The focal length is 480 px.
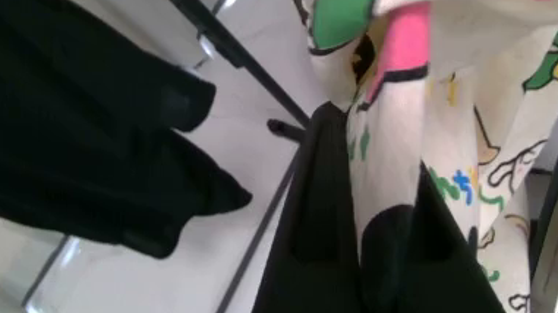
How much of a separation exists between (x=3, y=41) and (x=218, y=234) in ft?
3.064

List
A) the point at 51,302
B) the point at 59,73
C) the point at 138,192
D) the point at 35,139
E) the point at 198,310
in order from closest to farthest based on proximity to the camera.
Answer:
1. the point at 59,73
2. the point at 35,139
3. the point at 138,192
4. the point at 198,310
5. the point at 51,302

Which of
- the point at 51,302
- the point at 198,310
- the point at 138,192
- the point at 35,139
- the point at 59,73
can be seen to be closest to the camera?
the point at 59,73

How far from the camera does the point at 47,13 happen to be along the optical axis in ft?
1.372

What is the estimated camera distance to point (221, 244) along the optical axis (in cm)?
129.2

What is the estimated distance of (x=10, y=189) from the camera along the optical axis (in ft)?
2.068

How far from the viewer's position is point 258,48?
1.485 meters

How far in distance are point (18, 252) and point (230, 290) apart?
0.676m

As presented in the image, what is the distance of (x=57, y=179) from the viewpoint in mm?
623

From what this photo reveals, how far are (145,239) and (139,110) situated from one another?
39.4 cm

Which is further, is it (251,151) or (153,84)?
(251,151)

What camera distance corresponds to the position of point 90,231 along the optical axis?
77.8cm

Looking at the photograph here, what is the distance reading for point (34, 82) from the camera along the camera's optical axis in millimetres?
474

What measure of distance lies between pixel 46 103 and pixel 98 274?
105.5 cm

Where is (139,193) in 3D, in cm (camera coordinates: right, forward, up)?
(-20.0, 71.0, -5.3)

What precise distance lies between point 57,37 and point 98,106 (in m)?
0.098

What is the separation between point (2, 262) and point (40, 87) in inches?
45.63

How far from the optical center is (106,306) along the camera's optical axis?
138.3 centimetres

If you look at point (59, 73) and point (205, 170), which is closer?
point (59, 73)

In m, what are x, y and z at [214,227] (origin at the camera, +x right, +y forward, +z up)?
(-0.171, 1.323, -0.191)

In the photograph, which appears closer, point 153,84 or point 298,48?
point 153,84

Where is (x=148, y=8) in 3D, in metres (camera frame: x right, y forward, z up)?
(-0.372, 1.365, 0.429)

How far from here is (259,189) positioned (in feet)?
4.275
